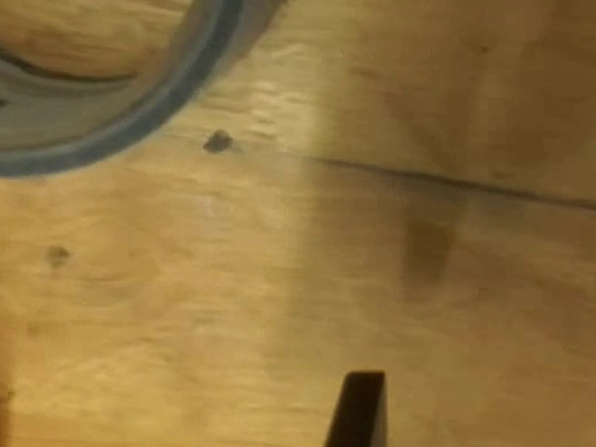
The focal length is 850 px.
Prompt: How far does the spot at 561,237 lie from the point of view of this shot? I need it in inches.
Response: 7.5 in.

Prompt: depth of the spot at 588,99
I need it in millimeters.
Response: 179 mm.

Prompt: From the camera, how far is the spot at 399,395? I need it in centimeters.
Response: 21.0 cm.

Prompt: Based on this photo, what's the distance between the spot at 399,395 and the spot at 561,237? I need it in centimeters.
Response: 5.7 cm.

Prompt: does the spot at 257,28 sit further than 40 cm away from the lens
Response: No.

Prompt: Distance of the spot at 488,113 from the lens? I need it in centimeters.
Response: 18.3 cm.

